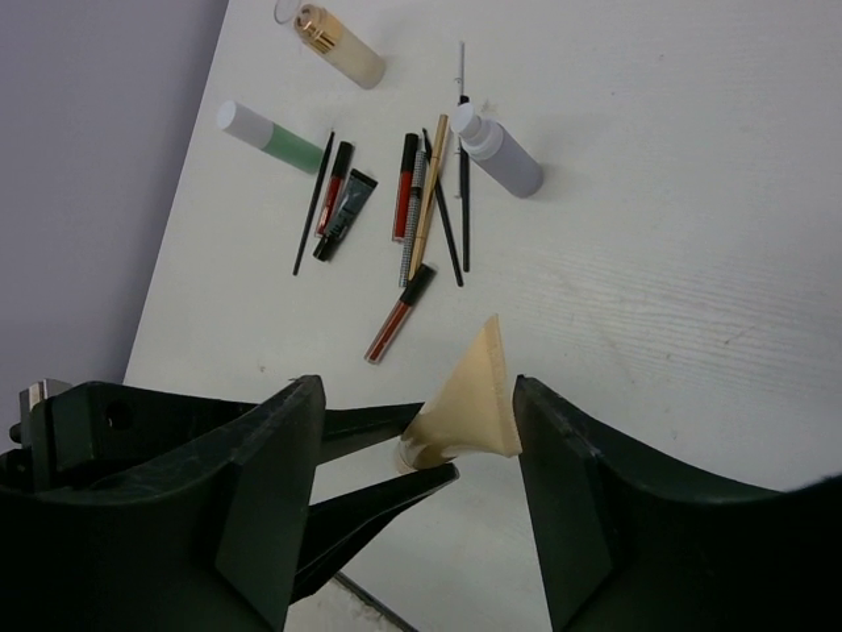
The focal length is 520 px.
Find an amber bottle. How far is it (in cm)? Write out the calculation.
Position in the image: (338, 44)
Edges: (326, 61), (350, 33)
Apparent size = √((350 - 326)² + (61 - 33)²) = 37 px
Actual size ≈ 3.4 cm
Distance from the camera = focal length × actual size / apparent size = 520 × 3.4 / 37 = 47.8 cm
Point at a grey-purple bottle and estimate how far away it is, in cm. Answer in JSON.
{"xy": [500, 152], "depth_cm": 36.0}
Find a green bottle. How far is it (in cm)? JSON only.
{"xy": [276, 136], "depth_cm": 50.6}
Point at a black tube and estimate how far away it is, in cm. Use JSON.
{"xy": [349, 211], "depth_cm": 51.7}
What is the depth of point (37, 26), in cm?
59.4
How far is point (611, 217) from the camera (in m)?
0.38
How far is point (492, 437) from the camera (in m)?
0.12
